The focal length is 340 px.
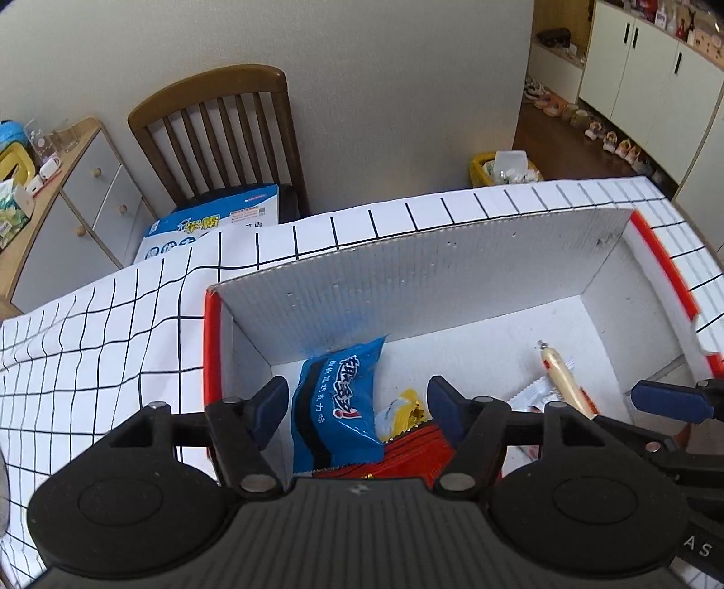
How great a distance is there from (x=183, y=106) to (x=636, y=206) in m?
0.948

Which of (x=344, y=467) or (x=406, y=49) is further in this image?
(x=406, y=49)

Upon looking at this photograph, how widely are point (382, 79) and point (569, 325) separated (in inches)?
33.03

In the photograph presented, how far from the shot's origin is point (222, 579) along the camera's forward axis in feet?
0.112

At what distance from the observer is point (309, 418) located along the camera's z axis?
0.183m

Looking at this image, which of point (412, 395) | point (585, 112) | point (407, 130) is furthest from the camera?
point (585, 112)

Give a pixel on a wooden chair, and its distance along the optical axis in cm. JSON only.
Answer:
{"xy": [226, 80], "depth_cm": 62.4}

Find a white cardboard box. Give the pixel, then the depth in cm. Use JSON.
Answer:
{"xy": [407, 282], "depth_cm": 19.2}

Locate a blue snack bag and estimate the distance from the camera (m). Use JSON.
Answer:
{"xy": [336, 402], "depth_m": 0.179}

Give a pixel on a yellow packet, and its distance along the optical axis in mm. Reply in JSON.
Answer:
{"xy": [403, 408], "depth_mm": 192}

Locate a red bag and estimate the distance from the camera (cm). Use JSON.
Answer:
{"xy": [407, 453], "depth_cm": 16.0}

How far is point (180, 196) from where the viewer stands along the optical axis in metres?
0.885

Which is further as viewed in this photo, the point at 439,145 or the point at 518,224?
the point at 439,145

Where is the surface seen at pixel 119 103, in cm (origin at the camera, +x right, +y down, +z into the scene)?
(-62.1, -51.9, 60.1)

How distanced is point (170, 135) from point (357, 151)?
556 millimetres

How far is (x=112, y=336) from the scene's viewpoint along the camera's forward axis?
0.899 feet

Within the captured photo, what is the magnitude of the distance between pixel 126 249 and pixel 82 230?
0.180 meters

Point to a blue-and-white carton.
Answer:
(211,221)

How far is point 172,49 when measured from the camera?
550 millimetres

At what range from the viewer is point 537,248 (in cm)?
19.0

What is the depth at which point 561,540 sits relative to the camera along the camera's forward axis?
0.125 ft

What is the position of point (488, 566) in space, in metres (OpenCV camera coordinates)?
(0.020, 0.040, 0.037)

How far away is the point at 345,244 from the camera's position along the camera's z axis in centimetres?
30.5
